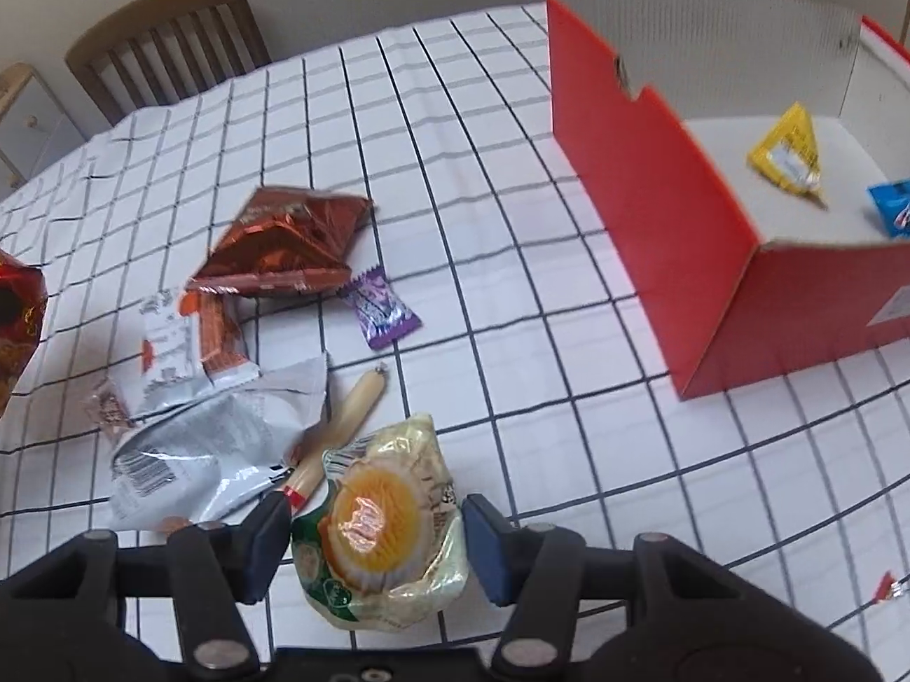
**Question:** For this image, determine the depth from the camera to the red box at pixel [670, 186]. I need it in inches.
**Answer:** It's 6.7 inches away.

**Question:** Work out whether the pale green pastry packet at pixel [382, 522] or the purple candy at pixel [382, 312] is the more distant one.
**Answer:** The more distant is the purple candy.

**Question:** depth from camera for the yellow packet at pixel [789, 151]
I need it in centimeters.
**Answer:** 22.3 centimeters or so.

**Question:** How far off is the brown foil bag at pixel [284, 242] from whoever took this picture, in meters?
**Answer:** That's 0.251 meters.

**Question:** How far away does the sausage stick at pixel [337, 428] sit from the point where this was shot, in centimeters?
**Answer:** About 24.4 centimeters from the camera.

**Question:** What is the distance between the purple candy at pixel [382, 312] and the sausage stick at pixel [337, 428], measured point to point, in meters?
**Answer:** Looks like 0.066 meters.

